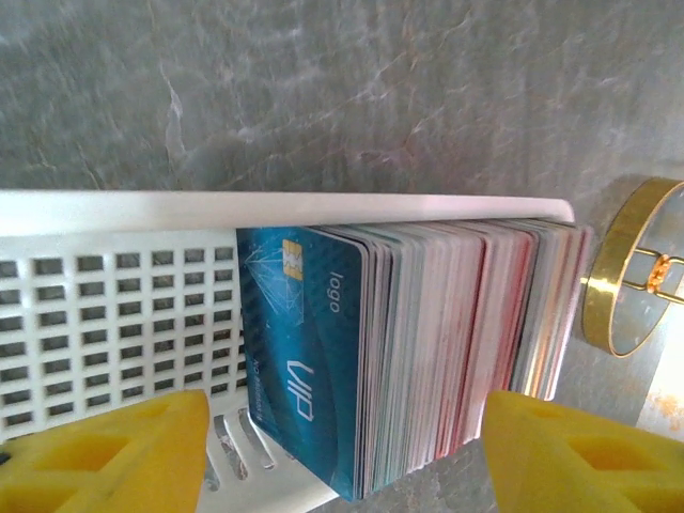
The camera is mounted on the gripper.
Of point [596, 162] and point [120, 216], is the latter farther from the camera?
A. Yes
B. No
=> B
Could you work out the distance between point [609, 394] and point [319, 283]?
A. 687 millimetres
B. 461 millimetres
C. 1025 millimetres
D. 1528 millimetres
=> B
Guess how far point [299, 125] is from the lens.
A. 372 millimetres
B. 601 millimetres
C. 142 millimetres
D. 230 millimetres
=> C
whether point [609, 394] is farther from the viewer than point [292, 338]
A. No
B. Yes
=> B
What's the straight distance from point [596, 162] over to point [292, 338]?
A. 1000 millimetres
B. 495 millimetres
C. 245 millimetres
=> C
How far is point [342, 404] from me, looking through this camera?
A. 61 millimetres
B. 31 millimetres
C. 119 millimetres
D. 16 millimetres
=> C
distance camera point [319, 283]
A. 27 millimetres
B. 114 millimetres
C. 56 millimetres
=> B
